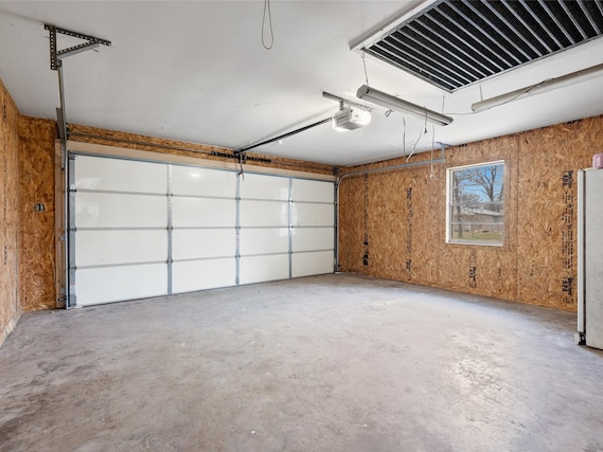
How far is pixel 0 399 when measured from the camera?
7.09ft

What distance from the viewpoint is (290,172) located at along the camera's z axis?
6.91m

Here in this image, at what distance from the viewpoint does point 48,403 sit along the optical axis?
2115 mm

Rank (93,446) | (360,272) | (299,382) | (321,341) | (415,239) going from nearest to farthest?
(93,446) → (299,382) → (321,341) → (415,239) → (360,272)

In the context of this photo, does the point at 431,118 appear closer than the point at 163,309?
Yes

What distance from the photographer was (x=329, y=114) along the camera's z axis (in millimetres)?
3938

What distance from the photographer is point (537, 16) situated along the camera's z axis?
1.89 meters

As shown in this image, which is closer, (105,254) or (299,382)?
(299,382)

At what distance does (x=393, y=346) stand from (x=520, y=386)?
1.06 m

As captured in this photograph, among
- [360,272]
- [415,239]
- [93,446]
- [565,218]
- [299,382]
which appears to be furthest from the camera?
[360,272]

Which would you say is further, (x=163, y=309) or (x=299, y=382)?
(x=163, y=309)

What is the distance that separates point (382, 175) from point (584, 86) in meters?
3.96

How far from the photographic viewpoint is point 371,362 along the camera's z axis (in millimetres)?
2677

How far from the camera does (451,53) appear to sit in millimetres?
2316

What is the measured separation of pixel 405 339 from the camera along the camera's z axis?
10.6 ft

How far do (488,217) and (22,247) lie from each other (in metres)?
7.89

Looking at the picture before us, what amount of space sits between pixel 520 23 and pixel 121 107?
4.18 metres

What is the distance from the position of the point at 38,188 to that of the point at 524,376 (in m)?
6.17

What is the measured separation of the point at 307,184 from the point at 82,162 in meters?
4.29

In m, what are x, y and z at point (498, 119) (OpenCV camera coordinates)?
(2.66, -1.44, 4.01)

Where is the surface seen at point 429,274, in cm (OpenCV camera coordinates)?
(254, 96, 590)

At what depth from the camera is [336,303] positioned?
186 inches

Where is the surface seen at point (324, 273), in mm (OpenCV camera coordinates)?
(590, 1186, 7496)
